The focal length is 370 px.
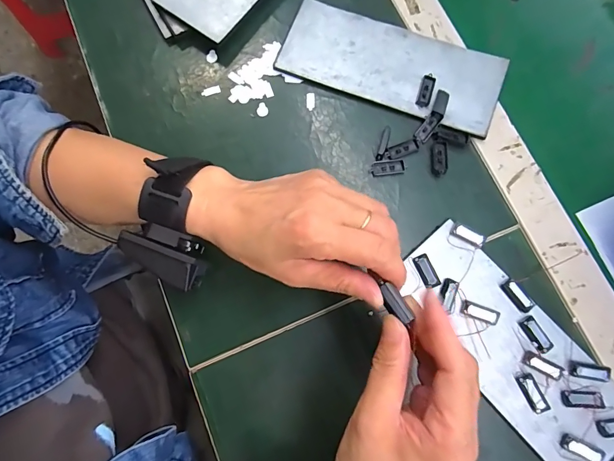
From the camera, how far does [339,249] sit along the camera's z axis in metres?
0.217

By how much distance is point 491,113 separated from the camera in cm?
33.2

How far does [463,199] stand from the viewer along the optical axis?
1.072 feet

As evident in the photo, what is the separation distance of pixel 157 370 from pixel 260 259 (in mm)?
262

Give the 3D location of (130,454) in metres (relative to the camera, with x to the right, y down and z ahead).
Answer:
(-0.128, 0.162, 0.277)

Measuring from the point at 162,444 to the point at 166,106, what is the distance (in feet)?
0.943

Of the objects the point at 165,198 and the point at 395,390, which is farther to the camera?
the point at 165,198

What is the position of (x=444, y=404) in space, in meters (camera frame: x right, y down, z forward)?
(0.073, 0.092, 0.206)

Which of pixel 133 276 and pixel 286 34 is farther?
pixel 133 276

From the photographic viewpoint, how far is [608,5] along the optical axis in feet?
1.204

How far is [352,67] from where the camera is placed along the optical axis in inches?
13.49

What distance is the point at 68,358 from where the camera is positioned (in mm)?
286

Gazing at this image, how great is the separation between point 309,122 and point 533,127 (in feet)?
0.668

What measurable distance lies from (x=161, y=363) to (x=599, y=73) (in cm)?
54.3

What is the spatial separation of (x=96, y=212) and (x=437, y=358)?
263 mm

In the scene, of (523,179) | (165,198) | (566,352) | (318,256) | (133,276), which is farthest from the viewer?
(133,276)

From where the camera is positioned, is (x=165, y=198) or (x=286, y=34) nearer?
(x=165, y=198)

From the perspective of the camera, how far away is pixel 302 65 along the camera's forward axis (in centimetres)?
34.1

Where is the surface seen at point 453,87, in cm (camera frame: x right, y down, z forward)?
(13.3, -13.0, 33.4)

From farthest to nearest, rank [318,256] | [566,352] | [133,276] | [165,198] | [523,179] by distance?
1. [133,276]
2. [523,179]
3. [566,352]
4. [165,198]
5. [318,256]

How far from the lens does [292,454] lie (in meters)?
0.291

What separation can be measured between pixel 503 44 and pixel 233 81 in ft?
0.862

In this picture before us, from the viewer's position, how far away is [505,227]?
1.063 feet
